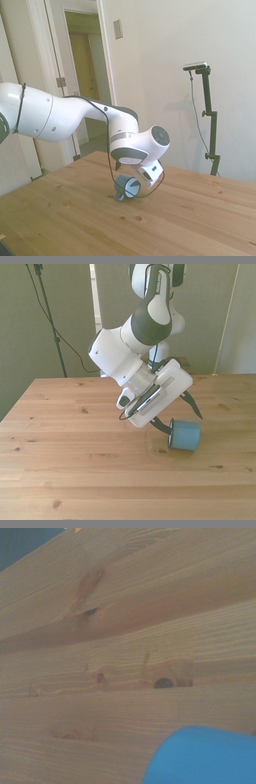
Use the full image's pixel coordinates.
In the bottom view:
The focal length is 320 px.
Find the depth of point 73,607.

Roughly 14.5 inches.

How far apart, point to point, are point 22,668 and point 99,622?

Roughly 5.4 inches.

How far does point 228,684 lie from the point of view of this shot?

Roughly 8.7 inches.

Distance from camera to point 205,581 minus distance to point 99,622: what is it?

Roughly -2.9 inches.

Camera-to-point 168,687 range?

Roughly 9.9 inches.

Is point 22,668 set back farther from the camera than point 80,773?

Yes.

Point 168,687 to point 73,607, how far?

Roughly 6.7 inches.

